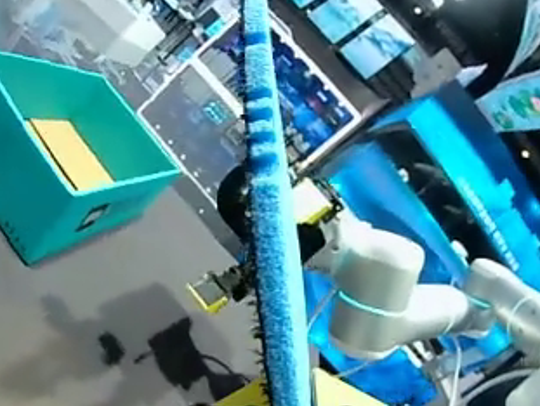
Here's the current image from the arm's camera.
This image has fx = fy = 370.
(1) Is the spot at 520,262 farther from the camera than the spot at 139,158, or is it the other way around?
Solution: spot at 520,262
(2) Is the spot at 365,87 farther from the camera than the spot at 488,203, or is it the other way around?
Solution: spot at 365,87
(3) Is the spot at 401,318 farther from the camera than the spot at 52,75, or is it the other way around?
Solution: spot at 52,75
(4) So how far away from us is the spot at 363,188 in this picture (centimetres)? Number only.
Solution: 240
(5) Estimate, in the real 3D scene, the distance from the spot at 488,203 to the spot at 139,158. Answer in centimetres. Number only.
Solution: 238
